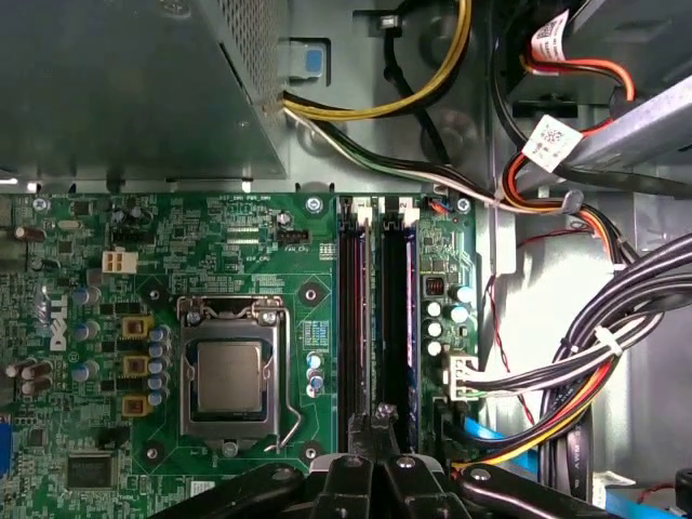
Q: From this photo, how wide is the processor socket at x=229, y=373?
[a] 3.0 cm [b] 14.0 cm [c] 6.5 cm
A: [a]
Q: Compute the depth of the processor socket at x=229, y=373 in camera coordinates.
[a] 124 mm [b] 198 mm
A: [b]
